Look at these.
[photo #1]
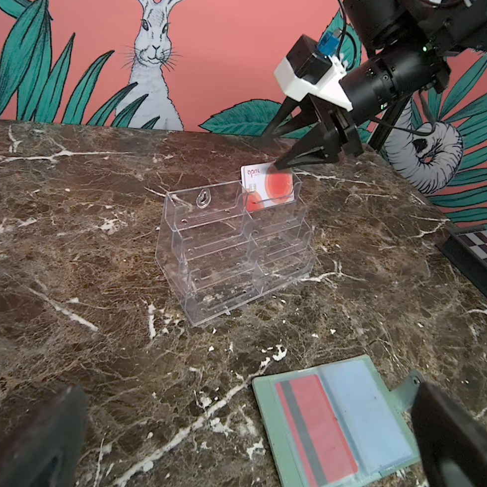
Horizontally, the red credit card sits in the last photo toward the right.
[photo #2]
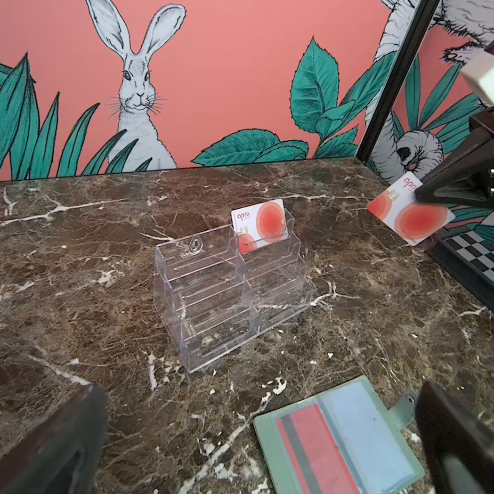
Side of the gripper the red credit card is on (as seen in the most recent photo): right
